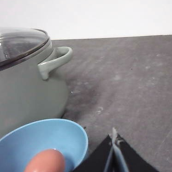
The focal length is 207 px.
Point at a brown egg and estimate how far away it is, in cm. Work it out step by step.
Location: (44, 164)
Opposite edges: (27, 164), (65, 163)
Apparent span = sqrt((65 - 27)^2 + (164 - 163)^2) = 38 px
Physical span ≈ 4.4 cm
Depth = focal length * physical span / apparent span = 207 * 4.4 / 38 = 24.0 cm
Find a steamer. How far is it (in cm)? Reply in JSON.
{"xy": [7, 91], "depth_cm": 26.1}
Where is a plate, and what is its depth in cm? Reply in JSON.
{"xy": [13, 148], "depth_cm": 27.0}
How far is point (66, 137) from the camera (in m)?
0.28
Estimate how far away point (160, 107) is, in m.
0.37
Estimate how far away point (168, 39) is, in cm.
68.2
